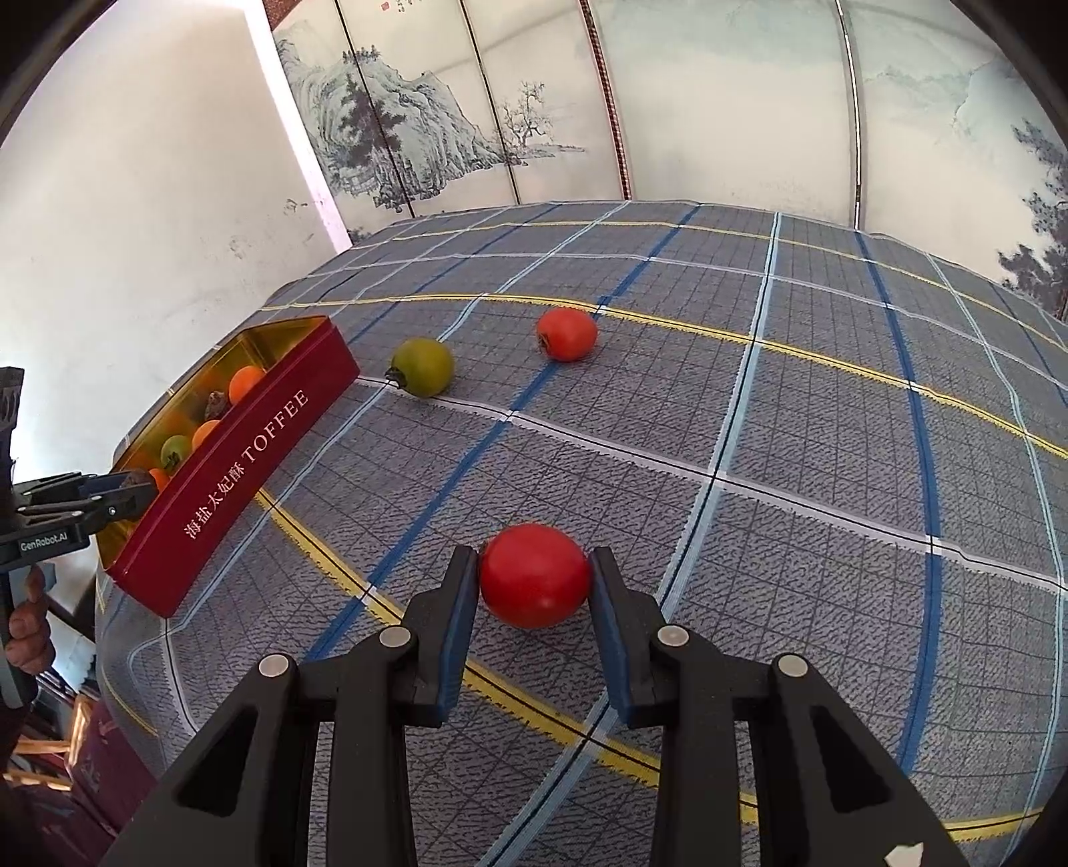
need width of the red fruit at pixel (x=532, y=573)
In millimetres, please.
31 mm.
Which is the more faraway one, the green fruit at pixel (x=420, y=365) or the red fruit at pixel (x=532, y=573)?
The green fruit.
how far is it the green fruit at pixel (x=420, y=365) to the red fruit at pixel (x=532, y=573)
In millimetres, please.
155 mm.
